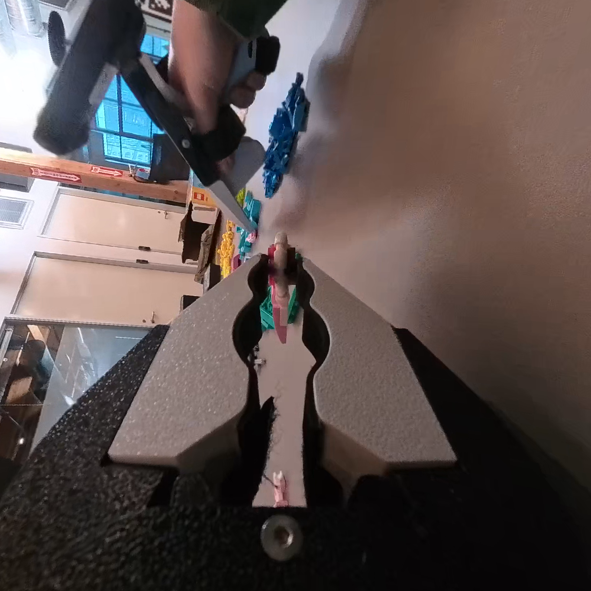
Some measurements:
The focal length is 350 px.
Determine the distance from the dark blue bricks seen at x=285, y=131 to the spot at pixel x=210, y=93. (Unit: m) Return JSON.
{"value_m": 0.069}

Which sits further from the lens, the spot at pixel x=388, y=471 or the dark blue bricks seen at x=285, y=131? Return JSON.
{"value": "dark blue bricks seen at x=285, y=131"}

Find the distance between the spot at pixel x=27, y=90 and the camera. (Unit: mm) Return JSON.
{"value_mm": 3983}

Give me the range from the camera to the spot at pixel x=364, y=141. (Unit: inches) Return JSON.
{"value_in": 7.2}

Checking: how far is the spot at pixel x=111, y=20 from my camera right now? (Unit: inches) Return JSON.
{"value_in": 8.9}

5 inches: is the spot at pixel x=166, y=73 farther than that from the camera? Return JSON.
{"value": true}

